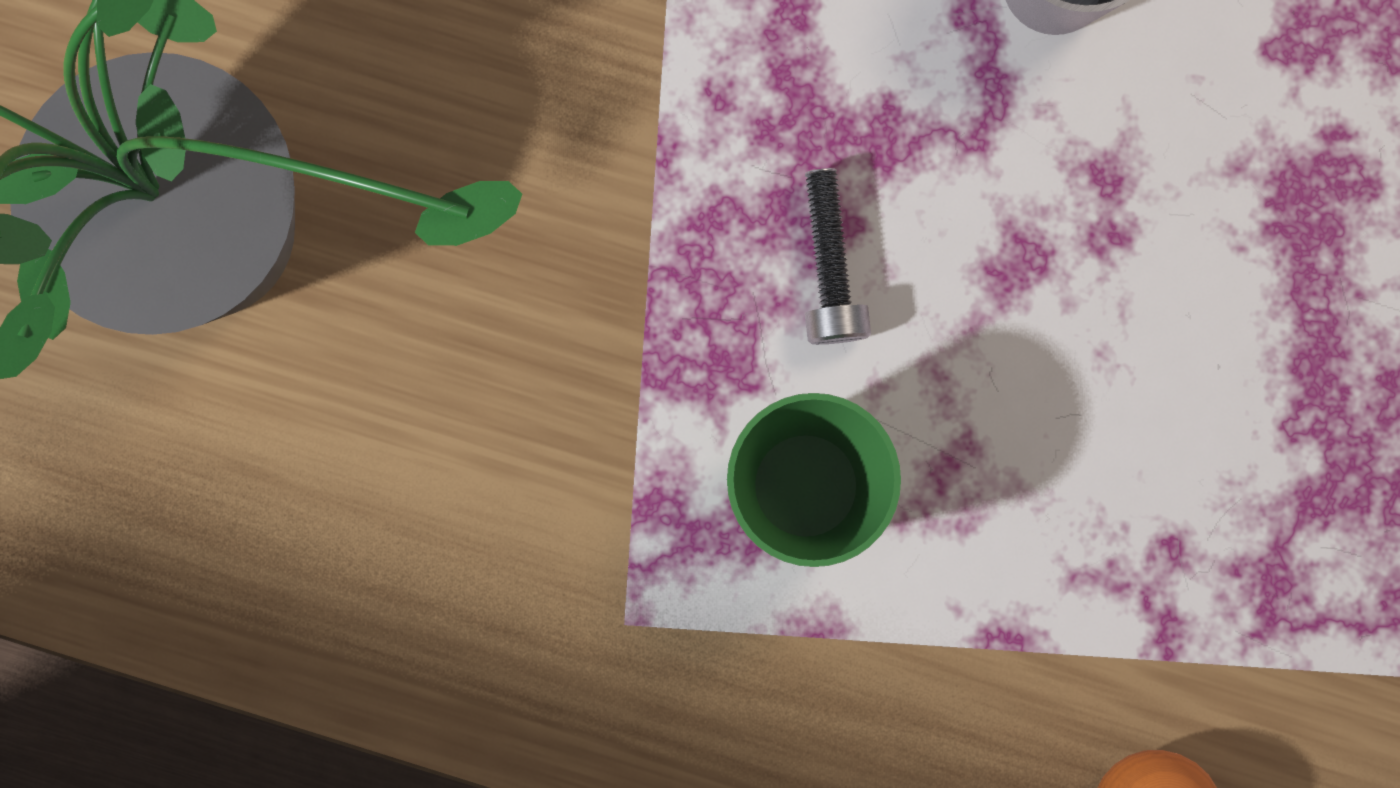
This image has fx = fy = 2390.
Determine whether the bolt at <831, 268> is positioned at a distance of less than 0.6 m from the camera. Return JSON.
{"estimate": false}
Determine whether the cup at <813, 479> is positioned at a distance of less than 2.4 m from the camera. Return JSON.
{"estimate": true}
Determine whether pixel <27, 404> is positioned at a distance of less than 3 m from the camera. Return JSON.
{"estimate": true}
